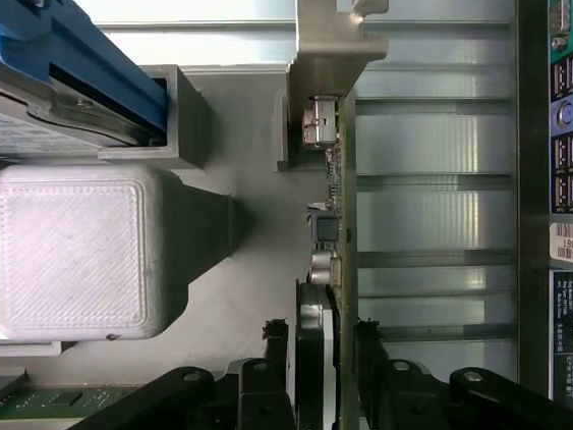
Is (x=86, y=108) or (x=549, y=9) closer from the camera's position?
(x=86, y=108)

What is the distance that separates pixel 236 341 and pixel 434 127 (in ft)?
0.490

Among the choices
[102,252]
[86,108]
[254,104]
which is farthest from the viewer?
[254,104]

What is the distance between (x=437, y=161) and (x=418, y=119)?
0.024 metres

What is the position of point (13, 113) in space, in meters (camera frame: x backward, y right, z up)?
(-0.108, -0.072, 0.027)

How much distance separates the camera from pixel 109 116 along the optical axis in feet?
0.424

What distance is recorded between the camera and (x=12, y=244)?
6.3cm

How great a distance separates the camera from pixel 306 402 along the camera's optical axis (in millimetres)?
126

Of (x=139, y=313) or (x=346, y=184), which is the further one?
(x=346, y=184)

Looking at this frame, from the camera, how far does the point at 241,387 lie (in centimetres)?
9.4

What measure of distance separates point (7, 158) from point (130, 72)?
10.9 centimetres

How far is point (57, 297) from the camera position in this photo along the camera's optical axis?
0.063 meters

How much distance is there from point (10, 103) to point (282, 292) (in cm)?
14.0

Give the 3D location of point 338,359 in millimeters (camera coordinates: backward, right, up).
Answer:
(-126, 16, -46)

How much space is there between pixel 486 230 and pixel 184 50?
18.2 centimetres

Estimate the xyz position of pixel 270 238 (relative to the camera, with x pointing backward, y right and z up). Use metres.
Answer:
(-0.203, -0.008, -0.012)

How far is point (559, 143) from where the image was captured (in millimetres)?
180

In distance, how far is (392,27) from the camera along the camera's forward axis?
20.4 cm

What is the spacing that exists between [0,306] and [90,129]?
0.278ft

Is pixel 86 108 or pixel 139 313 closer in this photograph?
pixel 139 313

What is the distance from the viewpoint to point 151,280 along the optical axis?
0.063 meters

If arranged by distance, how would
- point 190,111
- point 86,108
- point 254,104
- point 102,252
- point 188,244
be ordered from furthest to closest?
point 254,104, point 190,111, point 86,108, point 188,244, point 102,252

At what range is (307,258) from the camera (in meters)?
0.203
